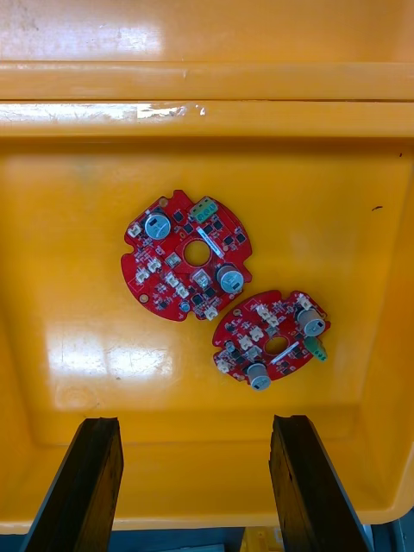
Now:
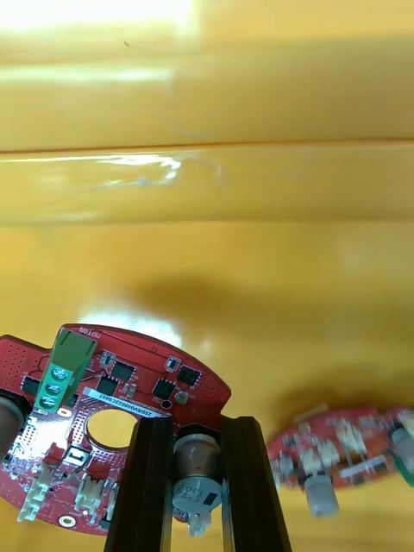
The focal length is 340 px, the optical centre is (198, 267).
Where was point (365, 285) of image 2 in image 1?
[283, 215]
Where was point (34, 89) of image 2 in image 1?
[123, 74]
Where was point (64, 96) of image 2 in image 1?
[136, 78]
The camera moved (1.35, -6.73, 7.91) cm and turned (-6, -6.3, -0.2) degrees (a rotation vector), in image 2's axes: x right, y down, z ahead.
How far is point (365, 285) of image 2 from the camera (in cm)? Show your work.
Match in image 1: (283, 215)
Lens distortion: small
Corrected for the turn = (283, 215) rotated by (6, 6.3, 0.2) degrees = (327, 176)
Disparity in y = 176 - 285 = -109 px
Pixels from centre = 176 - 267 = -91 px
Depth = (focal length * move down - pixels from centre * move ahead) / disparity = (340 * (-6.73) - (-91) * 7.91) / (-109) = (-2288.2 - (-719.81)) / (-109) = -1568.39 / (-109) = 14.4 cm
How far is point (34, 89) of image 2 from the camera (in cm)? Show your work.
Match in image 1: (123, 74)
Lens distortion: small
Corrected for the turn = (123, 74) rotated by (6, 6.3, 0.2) degrees = (158, 28)
Disparity in x = 158 - 34 = 124 px
Pixels from centre = 158 - 198 = -40 px
Depth = (focal length * move right - pixels from centre * move ahead) / disparity = (340 * 1.35 - (-40) * 7.91) / 124 = (459 - (-316.4)) / 124 = 775.4 / 124 = 6.3 cm
